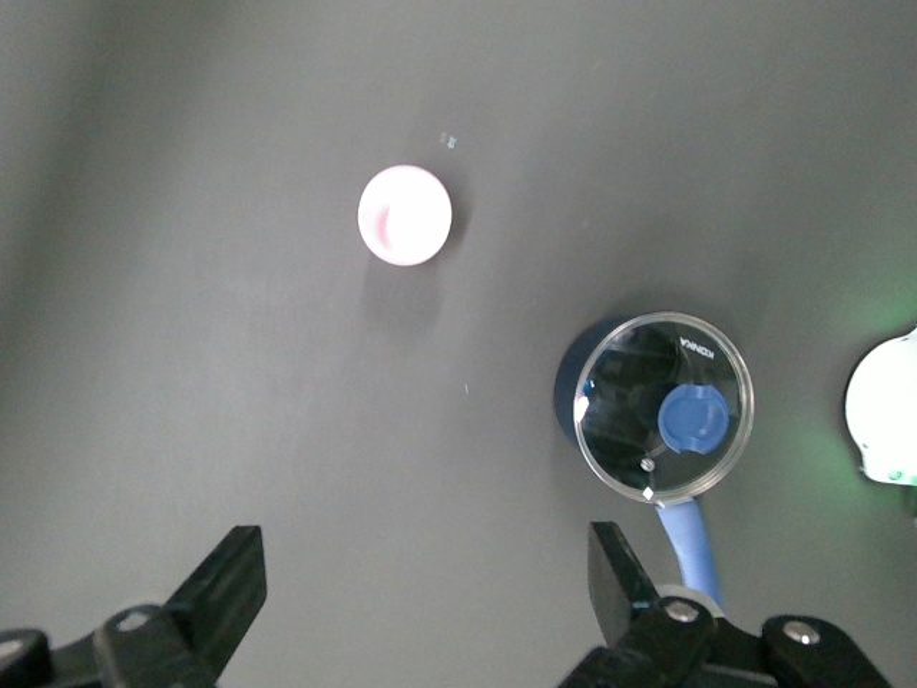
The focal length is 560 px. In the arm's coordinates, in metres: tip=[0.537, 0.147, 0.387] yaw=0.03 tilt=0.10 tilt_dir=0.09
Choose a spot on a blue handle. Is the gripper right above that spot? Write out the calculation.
Blue handle: pixel (682, 522)
Going straight down, the gripper lands at: (413, 382)
Gap right in the image ≈ 0.237 m
Gap up in the image ≈ -0.126 m
Image right, in the arm's axes = (cos(yaw), sin(yaw)) = (cos(0.03), sin(0.03)) = (1.000, 0.030)
Image up, in the arm's axes = (-sin(yaw), cos(yaw)) = (-0.030, 1.000)
Move = gap right × image right + gap up × image up = 0.237 × (1.000, 0.030) + (-0.126) × (-0.030, 1.000) = (0.241, -0.119) m
New position = tip + move = (0.537, 0.147) + (0.241, -0.119) = (0.778, 0.028) m
Length of the move = √(0.241² + (-0.119)²) = 0.269 m
Lined up (within 0.02 m)? 0.269 ≥ 0.02, so no
